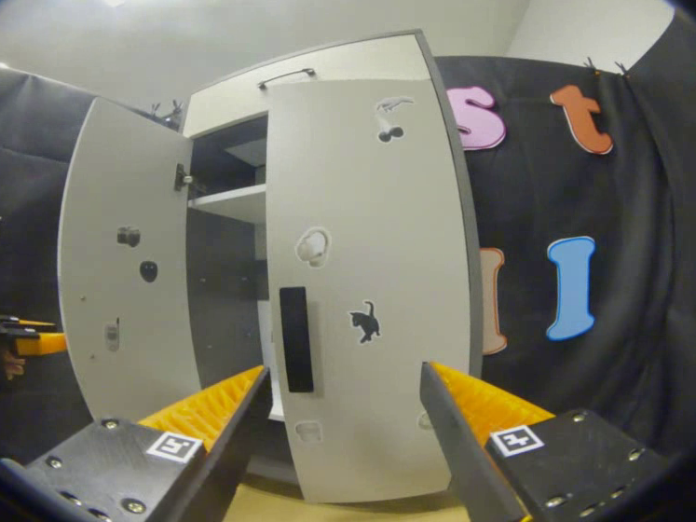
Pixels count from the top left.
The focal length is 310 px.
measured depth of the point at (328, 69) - 0.460 m
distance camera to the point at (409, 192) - 0.391 m
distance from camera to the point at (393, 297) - 0.389 m
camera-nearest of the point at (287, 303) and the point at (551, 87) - the point at (287, 303)
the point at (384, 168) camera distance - 0.394 m
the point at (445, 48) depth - 1.668 m
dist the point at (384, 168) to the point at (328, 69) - 0.290 m
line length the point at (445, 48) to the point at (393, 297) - 2.406 m
